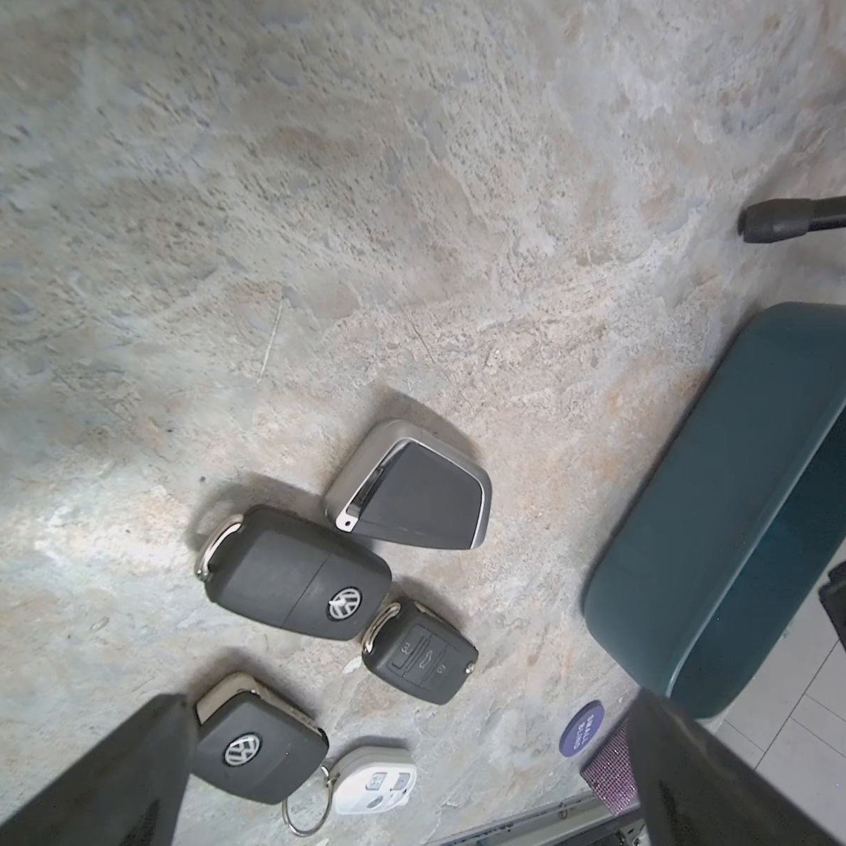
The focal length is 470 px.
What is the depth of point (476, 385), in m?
0.183
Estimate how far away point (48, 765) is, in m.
0.145
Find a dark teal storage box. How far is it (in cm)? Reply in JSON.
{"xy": [795, 430], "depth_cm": 22.6}
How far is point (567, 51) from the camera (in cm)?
15.1
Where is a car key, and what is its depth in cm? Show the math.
Pixel: (283, 571)
Opposite edges: (274, 625), (313, 523)
Size in the image = sqrt((313 - 274)^2 + (625 - 523)^2) = 109 px
True size ≈ 3.3 cm
Distance = focal length * true size / size in the image = 470 * 3.3 / 109 = 14.2 cm
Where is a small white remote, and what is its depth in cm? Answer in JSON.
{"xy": [372, 773], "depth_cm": 22.1}
